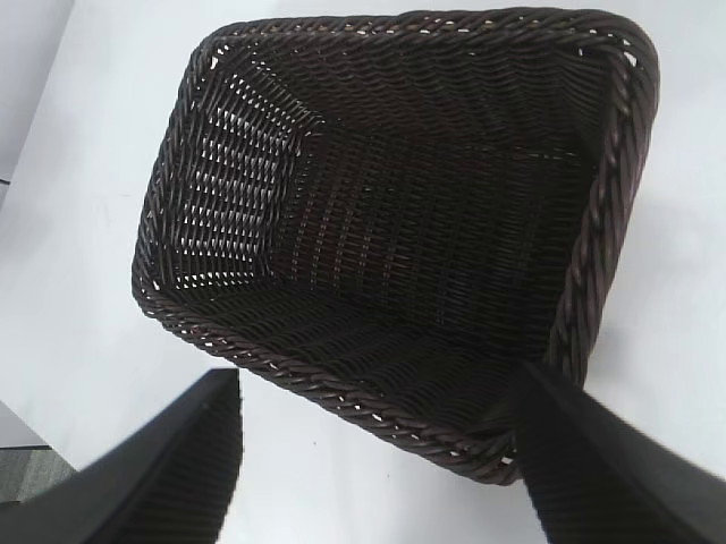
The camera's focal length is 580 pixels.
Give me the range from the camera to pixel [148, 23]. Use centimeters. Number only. 63
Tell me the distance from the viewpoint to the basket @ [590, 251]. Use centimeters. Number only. 21
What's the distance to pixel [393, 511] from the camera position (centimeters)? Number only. 34
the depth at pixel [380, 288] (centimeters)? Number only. 37
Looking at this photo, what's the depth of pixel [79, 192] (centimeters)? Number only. 62
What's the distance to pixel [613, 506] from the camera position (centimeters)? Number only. 8
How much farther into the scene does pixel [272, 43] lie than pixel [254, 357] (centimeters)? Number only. 5
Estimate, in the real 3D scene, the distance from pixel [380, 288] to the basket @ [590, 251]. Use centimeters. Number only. 17
